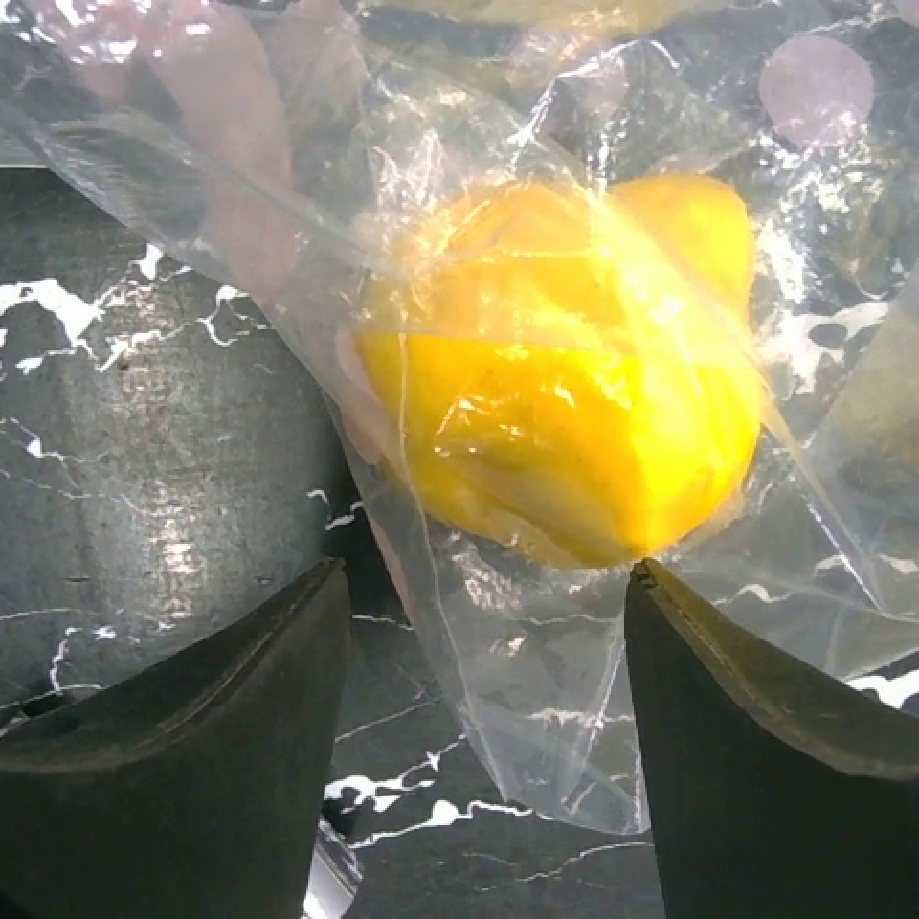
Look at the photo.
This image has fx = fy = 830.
(1) does the gripper need to shift left to line up with the yellow lemon at pixel (565, 403)
Solution: no
